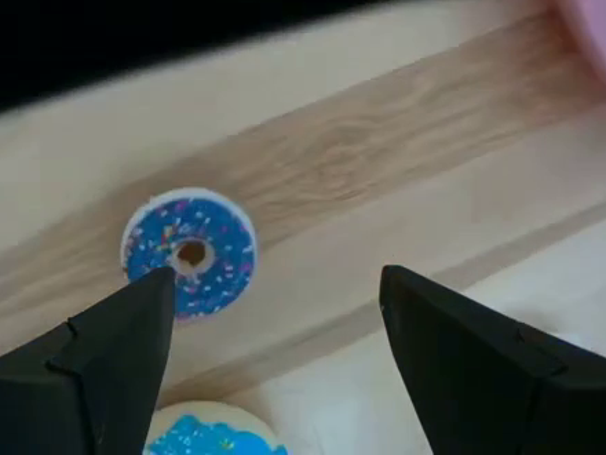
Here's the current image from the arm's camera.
How far left or right of the fingertips is the blue sprinkled donut, in inches? left: 1.1
Still short of the blue sprinkled donut after the jaws advance 5in straight ahead? No.
